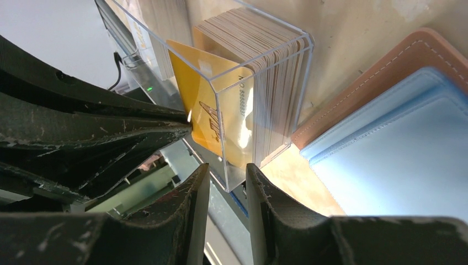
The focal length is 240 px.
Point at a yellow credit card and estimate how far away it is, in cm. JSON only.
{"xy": [198, 89], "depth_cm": 12.9}
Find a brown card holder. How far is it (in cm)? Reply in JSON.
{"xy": [424, 49], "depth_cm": 7.5}
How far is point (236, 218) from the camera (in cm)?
44.4
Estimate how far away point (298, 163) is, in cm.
19.0
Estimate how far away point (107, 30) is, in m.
0.613
